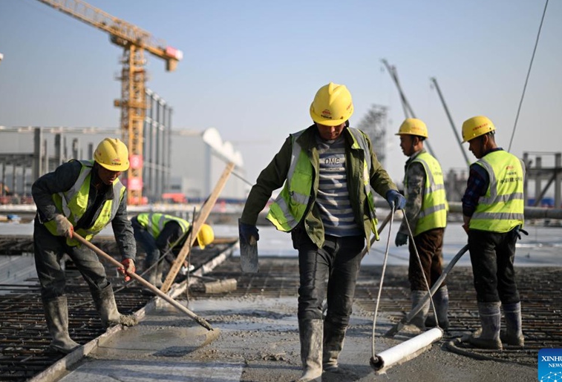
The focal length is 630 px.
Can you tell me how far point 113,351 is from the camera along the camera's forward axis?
404 cm

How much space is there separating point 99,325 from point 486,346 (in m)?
2.90

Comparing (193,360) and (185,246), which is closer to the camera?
(193,360)

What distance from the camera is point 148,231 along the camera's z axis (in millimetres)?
7182

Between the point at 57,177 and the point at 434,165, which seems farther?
the point at 434,165

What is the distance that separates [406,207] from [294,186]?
5.59ft

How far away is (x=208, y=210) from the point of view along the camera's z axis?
23.0ft

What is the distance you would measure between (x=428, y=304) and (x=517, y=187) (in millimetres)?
1175

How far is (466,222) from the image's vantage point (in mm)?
4439

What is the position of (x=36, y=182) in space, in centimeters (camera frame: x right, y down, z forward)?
(-156, -5, 401)

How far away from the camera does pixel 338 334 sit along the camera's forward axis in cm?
362

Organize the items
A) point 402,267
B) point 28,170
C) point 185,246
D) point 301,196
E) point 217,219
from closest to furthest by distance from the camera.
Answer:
point 301,196 < point 185,246 < point 402,267 < point 28,170 < point 217,219

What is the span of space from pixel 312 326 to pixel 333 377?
0.40 m

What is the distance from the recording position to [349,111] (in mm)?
3558

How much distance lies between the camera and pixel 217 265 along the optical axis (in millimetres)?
9671

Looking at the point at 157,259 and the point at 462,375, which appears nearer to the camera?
the point at 462,375

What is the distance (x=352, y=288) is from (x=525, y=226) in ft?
58.2

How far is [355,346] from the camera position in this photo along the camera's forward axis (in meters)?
4.32

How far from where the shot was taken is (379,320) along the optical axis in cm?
539

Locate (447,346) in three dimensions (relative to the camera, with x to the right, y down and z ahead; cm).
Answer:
(113, 106, 427)

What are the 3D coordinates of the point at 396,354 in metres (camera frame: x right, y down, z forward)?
(0.60, 0.84, 3.23)

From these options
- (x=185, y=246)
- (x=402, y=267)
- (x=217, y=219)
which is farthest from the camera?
(x=217, y=219)

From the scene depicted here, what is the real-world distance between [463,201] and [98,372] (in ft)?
8.78
